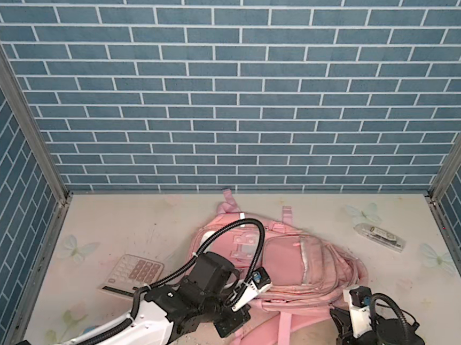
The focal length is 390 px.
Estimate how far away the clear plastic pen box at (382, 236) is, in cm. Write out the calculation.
Real size ≈ 13.6 cm
Edge pixels: (359, 225), (404, 247)
Apparent size = √((404 - 359)² + (247 - 225)²) = 50 px
Depth = focal length · real size / apparent size = 390 · 13.6 / 50 = 106.1 cm
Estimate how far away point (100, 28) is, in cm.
88.1
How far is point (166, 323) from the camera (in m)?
0.573
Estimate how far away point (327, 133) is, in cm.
110.1
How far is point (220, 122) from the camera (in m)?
1.069
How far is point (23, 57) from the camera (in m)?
0.933
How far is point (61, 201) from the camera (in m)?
1.267
